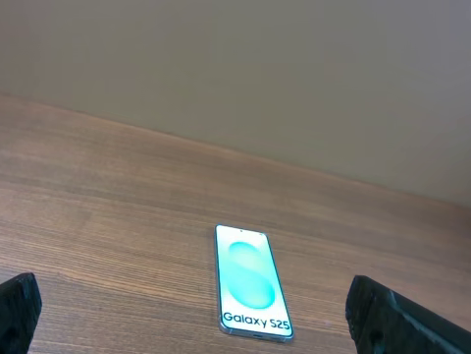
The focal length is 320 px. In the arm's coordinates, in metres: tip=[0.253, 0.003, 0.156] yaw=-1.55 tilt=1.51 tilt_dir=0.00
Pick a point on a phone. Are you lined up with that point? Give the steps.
Phone: pixel (253, 315)
Where the gripper would land if lowered straight down: below the picture
Error right in the picture ≈ 0.098 m
Error up in the picture ≈ 0.131 m
Picture right, in the arm's axes = (cos(yaw), sin(yaw)) = (cos(-1.55), sin(-1.55)) = (0.021, -1.000)
Picture up, in the arm's axes = (-sin(yaw), cos(yaw)) = (1.000, 0.021)
Move = error right × picture right + error up × picture up = 0.098 × (0.021, -1.000) + 0.131 × (1.000, 0.021) = (0.133, -0.095) m
Target = tip + move = (0.253, 0.003) + (0.133, -0.095) = (0.386, -0.092) m
Length of the move = √(0.133² + (-0.095)²) = 0.163 m
Lined up (within 0.02 m)? 0.163 ≥ 0.02, so no
